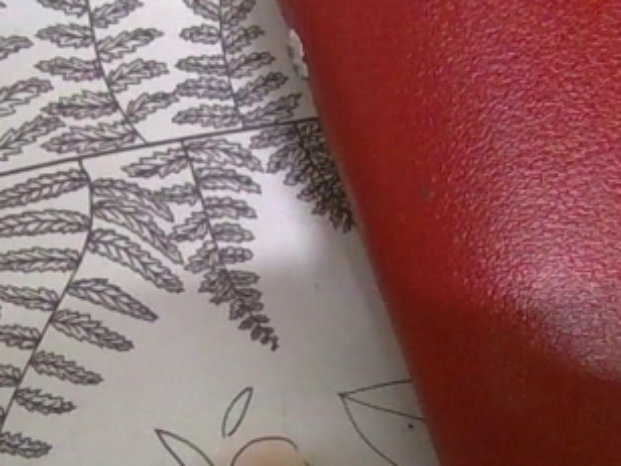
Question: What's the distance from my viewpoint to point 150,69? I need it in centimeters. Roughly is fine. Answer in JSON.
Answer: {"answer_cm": 10}

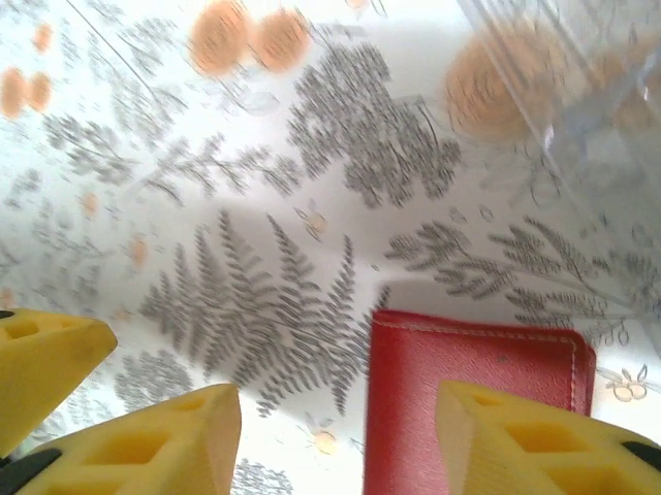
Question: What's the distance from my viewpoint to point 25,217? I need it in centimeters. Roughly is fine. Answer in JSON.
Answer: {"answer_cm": 30}

